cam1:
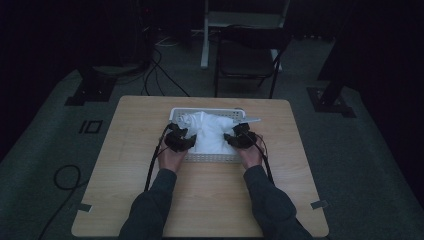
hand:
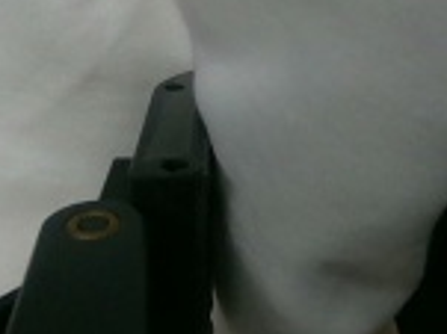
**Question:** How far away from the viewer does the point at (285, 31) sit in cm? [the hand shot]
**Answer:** 6.6 cm

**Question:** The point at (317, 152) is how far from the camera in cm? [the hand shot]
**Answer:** 6.6 cm

